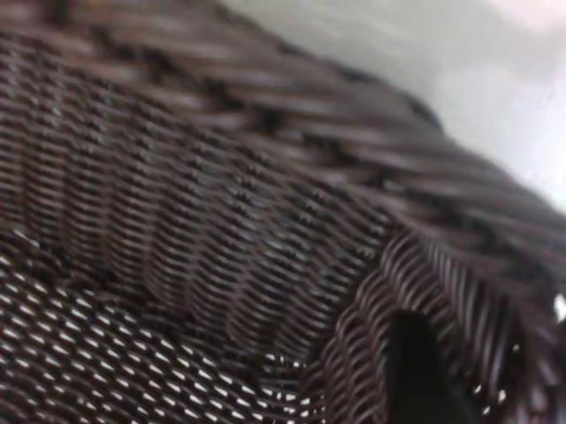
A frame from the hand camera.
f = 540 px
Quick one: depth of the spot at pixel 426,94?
18.3 centimetres or so.
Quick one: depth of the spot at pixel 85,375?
21.7 centimetres or so.
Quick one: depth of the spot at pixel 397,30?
17.6 centimetres or so.
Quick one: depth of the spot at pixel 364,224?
19.7 centimetres or so.
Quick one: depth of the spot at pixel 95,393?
21.4 centimetres or so.
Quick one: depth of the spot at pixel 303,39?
18.6 centimetres or so.
